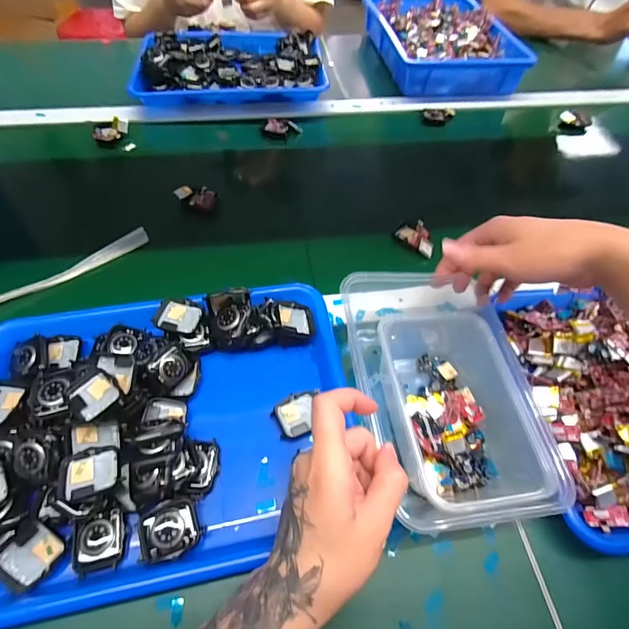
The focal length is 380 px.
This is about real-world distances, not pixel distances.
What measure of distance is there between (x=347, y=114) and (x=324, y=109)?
0.042 meters

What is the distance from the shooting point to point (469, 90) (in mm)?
713

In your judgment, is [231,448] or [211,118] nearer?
[231,448]

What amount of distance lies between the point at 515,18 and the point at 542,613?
3.723 ft

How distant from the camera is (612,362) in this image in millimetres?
353

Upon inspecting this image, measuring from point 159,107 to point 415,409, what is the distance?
0.618 metres

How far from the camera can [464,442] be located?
0.335 meters

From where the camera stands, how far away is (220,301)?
1.279ft

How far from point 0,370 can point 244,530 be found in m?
0.274

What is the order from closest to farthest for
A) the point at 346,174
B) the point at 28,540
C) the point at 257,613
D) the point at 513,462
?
the point at 257,613 < the point at 28,540 < the point at 513,462 < the point at 346,174

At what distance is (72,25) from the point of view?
151.3 centimetres

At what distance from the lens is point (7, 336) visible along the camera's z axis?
1.189 ft

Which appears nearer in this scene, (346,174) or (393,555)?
(393,555)

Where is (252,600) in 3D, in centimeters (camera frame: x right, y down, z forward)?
(-3.7, 17.2, 22.2)

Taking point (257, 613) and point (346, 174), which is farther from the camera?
point (346, 174)

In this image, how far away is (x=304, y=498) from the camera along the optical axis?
0.745 ft

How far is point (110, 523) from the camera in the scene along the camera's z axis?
0.292m

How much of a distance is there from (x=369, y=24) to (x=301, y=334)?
79.4 cm

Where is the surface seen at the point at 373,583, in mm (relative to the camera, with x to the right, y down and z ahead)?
(46, 209, 290)

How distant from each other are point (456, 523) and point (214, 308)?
281mm

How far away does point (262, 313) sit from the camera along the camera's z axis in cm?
37.9

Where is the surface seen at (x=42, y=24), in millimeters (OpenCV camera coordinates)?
(-1007, -1066, 1428)

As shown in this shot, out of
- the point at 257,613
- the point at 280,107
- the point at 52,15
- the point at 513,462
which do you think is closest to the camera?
the point at 257,613
